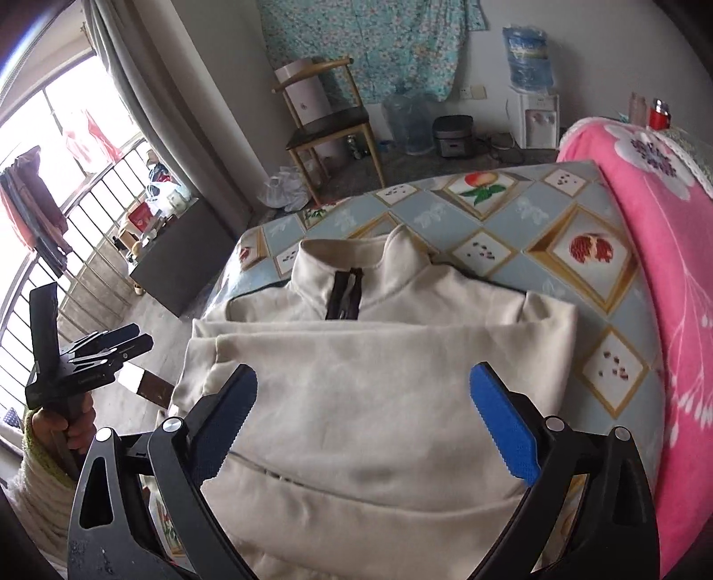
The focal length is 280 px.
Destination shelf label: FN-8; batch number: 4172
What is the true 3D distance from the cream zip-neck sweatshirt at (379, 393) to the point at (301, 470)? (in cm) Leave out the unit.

10.3

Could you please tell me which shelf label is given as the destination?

The destination shelf label is FN-8.

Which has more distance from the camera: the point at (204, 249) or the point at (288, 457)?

point at (204, 249)

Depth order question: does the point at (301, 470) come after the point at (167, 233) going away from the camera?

No

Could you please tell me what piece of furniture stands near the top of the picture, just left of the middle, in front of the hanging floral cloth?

It is a wooden chair with a dark seat.

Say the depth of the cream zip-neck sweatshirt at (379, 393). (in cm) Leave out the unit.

23.6

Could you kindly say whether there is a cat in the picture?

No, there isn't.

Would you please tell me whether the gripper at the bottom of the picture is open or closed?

The gripper is open.

